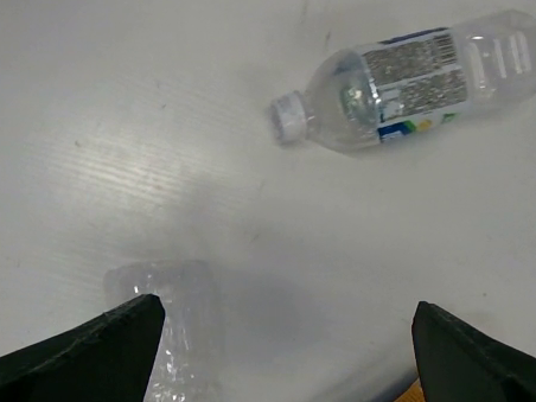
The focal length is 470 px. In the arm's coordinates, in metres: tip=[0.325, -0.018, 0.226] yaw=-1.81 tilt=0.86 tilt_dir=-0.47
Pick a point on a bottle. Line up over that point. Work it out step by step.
Bottle: at (384, 90)
Spot straight below the gripper: (226, 261)
Offset right in the image ≈ 0.094 m
Offset up in the image ≈ 0.112 m
Image right, in the arm's axes = (cos(yaw), sin(yaw)) = (cos(-1.81), sin(-1.81)) = (-0.237, -0.972)
Image up, in the arm's axes = (-sin(yaw), cos(yaw)) = (0.972, -0.237)
Move = offset right * image right + offset up * image up = 0.094 * (-0.237, -0.972) + 0.112 * (0.972, -0.237) = (0.087, -0.118) m
Goal = tip + move = (0.325, -0.018) + (0.087, -0.118) = (0.412, -0.136) m
Distance to move = sqrt(0.087^2 + (-0.118)^2) = 0.147 m
Lined up before moving (within 0.02 m)? 0.147 >= 0.02, so no
